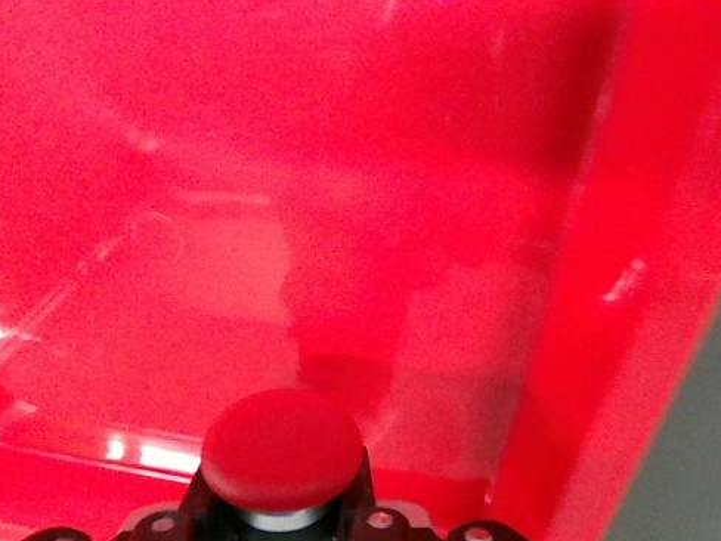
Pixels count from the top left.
Determine whether the red tray at [674, 222] or the point at [77, 150] is closer to the camera. Answer: red tray at [674, 222]
How far back from the lens is the point at [107, 424]? I need it in meters. Answer: 0.212
Please report how much more distance separates the camera from the point at [698, 447] than from the point at [266, 494]. I need it in meters. Answer: 0.055
What depth does the camera see the point at [646, 390] at? I need it in meters. Answer: 0.129
How far away does the point at [275, 124] sit from the point where this was shot? I need it in meters. Answer: 0.138
